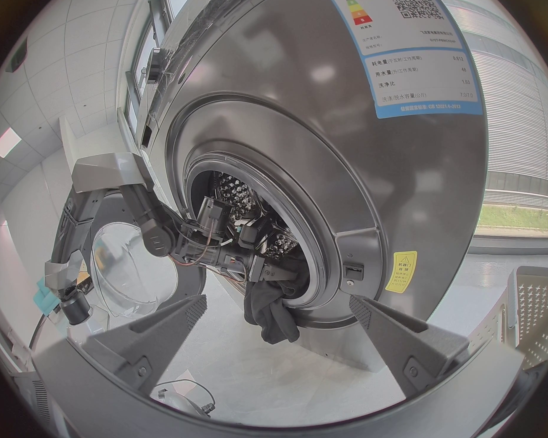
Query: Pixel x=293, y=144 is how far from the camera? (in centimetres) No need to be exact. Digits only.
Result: 11
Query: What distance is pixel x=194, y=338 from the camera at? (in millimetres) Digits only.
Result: 564
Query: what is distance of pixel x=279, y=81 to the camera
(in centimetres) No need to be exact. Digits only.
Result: 8
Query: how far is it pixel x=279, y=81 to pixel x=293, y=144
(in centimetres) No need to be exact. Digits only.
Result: 5
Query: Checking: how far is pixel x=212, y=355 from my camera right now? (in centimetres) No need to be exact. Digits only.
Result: 48
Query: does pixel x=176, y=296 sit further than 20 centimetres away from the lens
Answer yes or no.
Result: yes
